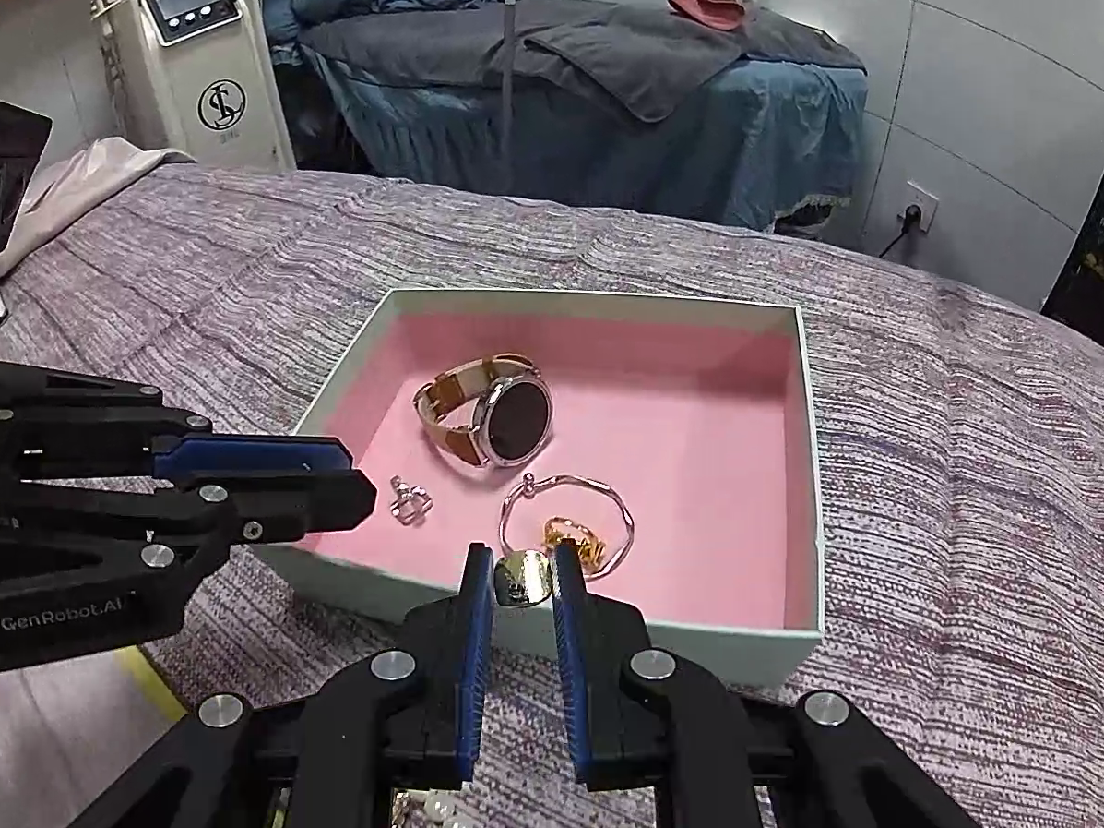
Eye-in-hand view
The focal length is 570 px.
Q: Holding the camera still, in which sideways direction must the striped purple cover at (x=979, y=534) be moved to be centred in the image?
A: left
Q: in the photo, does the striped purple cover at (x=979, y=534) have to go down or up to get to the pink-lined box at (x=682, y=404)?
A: up
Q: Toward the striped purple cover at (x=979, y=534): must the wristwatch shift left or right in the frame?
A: right
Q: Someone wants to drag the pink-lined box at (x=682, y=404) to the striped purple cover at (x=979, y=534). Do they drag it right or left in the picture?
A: right
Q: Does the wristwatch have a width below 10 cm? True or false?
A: true
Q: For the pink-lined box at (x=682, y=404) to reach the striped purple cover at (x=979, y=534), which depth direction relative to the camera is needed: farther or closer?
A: closer
